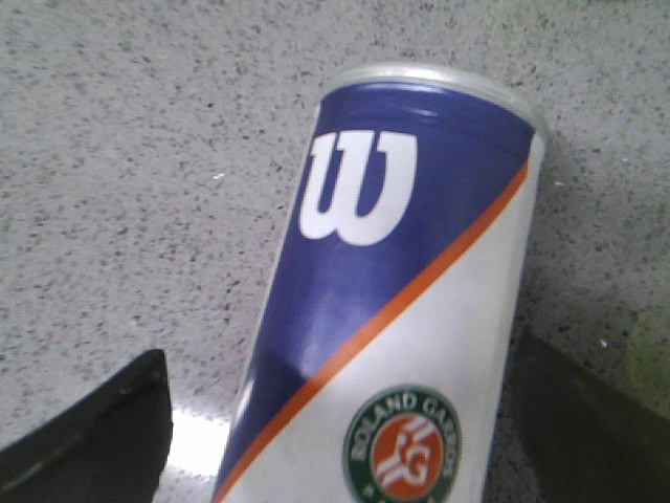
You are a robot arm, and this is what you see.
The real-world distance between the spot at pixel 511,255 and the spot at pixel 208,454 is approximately 0.130 m.
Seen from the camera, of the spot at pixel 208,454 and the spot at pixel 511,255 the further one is the spot at pixel 208,454.
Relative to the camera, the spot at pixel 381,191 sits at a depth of 0.131 m.
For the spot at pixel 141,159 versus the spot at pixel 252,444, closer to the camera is the spot at pixel 252,444.
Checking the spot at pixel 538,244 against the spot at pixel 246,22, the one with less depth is the spot at pixel 538,244.
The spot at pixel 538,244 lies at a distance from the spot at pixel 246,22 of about 0.155 m.
